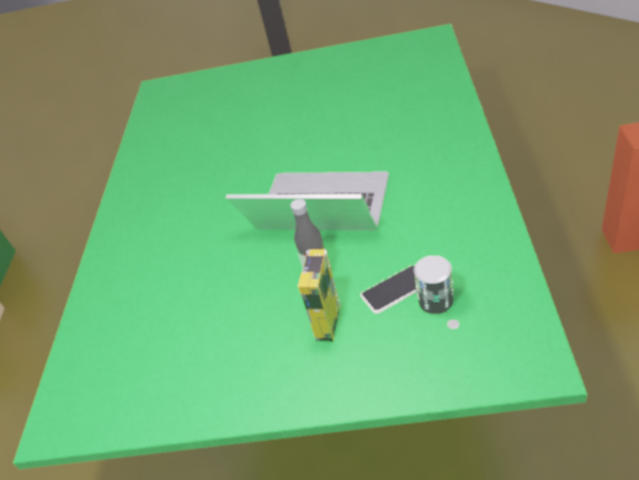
Quick one: depth of the can at (434, 284)? Use feet.
4.1 ft
Quick one: depth of pixel (404, 192)? Use feet.
5.3 ft
Quick one: depth of the laptop at (318, 206)? Use feet.
4.7 ft
